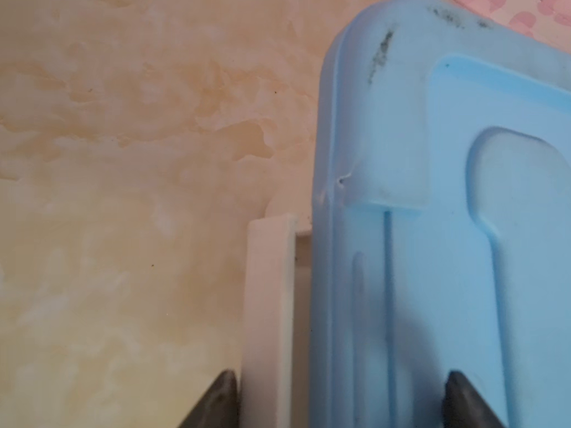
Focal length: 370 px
1. What lateral offset do the fingertips have to make up to be aligned with the blue plastic lid in metres? Answer in JSON. Positive means left.
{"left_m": -0.071}
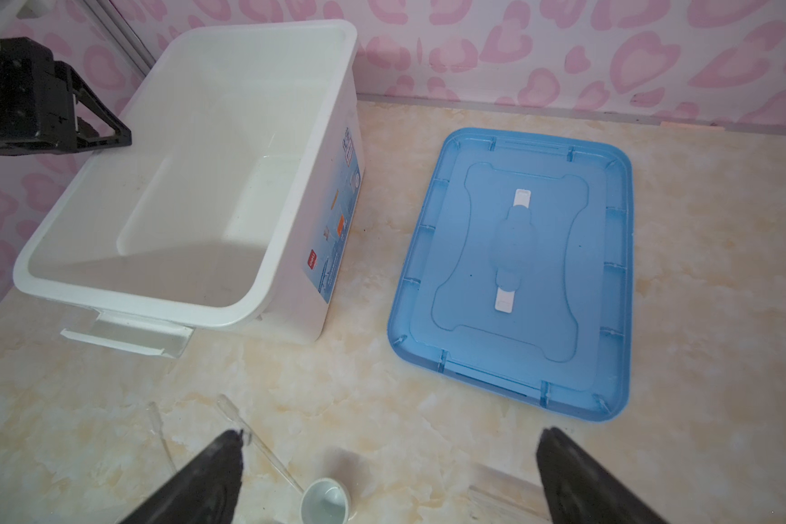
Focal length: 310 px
2. What lateral offset do the fingertips have to make up to be aligned with the lid at pixel (513,306) in metres? Answer in JSON. Positive means left.
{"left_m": -0.146}
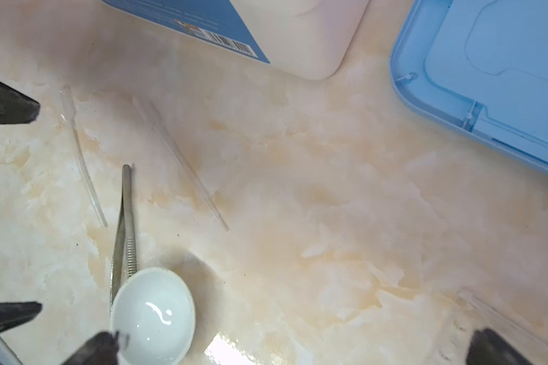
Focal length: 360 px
3. What lateral offset do the fingertips have to make up to be aligned with the small round dish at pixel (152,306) in metres? Answer in JSON. Count left as positive.
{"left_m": 0.102}
